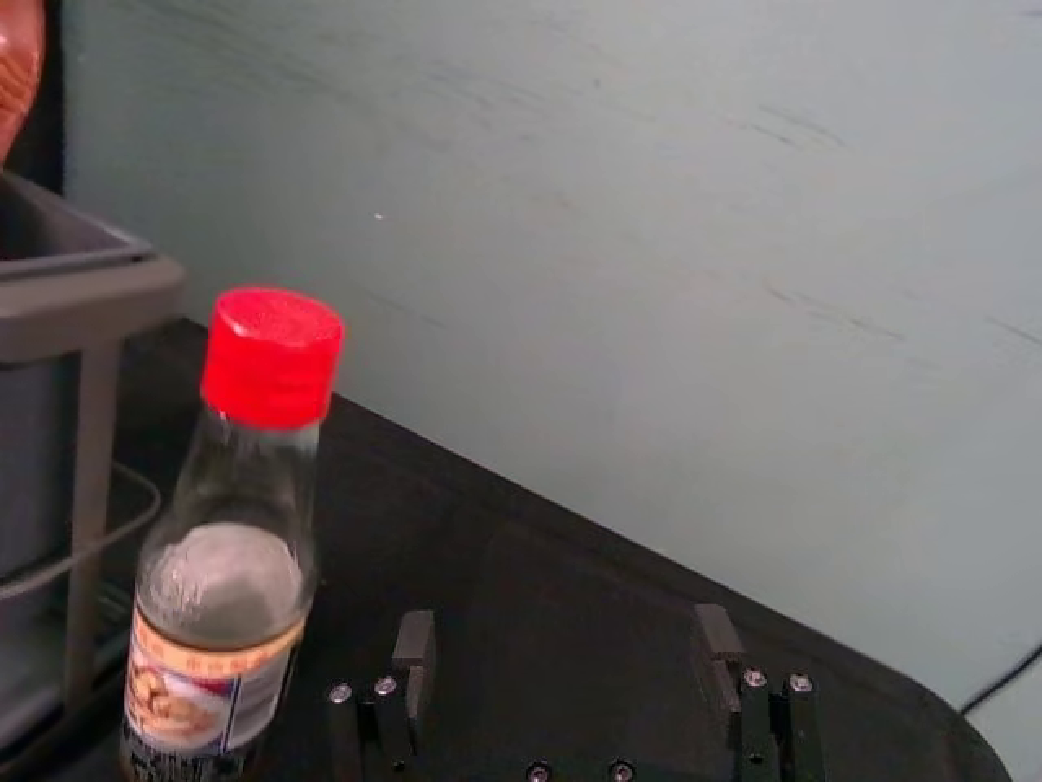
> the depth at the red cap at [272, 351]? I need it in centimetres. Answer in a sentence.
The distance between the lens and the red cap at [272, 351] is 13.5 centimetres.
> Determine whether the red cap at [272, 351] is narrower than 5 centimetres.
Yes
